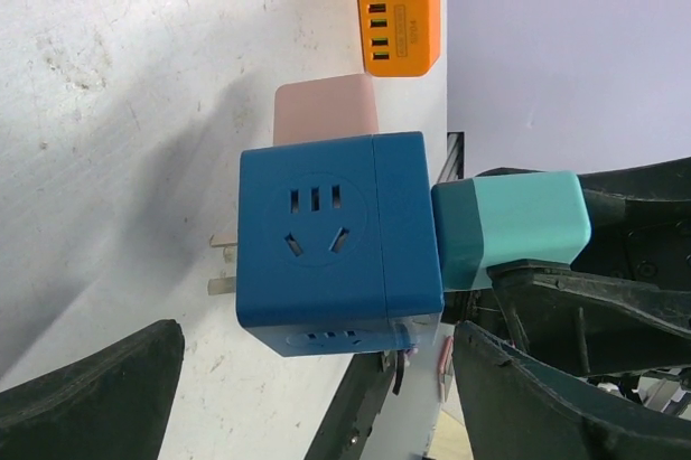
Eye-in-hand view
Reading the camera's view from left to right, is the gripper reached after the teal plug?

no

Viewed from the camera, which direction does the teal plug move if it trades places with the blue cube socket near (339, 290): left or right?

left

